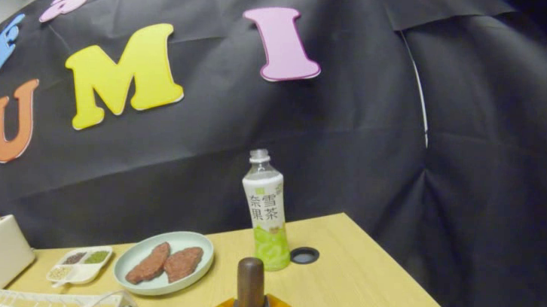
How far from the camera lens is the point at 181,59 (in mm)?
557

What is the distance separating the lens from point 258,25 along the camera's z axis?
1.872ft

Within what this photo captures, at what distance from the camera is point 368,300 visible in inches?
10.04

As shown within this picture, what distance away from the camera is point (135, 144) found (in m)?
0.556

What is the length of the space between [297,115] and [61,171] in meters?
0.693

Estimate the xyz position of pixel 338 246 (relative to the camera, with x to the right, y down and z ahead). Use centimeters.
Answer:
(13.1, 19.9, 42.6)

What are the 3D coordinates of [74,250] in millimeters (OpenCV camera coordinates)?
(-517, 254, 417)

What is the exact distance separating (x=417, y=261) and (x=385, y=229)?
198mm

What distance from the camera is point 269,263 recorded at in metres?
0.348

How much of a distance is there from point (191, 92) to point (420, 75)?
66.5cm

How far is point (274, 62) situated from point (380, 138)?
372 mm

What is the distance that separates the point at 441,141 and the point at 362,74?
30.8cm

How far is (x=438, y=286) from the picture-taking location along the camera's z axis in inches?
20.02

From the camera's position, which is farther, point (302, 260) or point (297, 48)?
point (297, 48)

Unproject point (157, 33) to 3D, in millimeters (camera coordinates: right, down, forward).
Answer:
(-294, -407, 534)

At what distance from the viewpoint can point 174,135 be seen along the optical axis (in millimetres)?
574

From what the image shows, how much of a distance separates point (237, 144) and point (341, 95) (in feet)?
1.045

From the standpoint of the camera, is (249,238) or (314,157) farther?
(314,157)

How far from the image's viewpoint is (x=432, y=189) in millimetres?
625

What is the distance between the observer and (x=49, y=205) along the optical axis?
49.6 cm

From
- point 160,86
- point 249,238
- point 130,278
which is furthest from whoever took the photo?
point 160,86

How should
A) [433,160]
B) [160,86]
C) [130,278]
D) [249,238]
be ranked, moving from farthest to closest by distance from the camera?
1. [433,160]
2. [160,86]
3. [249,238]
4. [130,278]

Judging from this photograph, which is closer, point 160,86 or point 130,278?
point 130,278
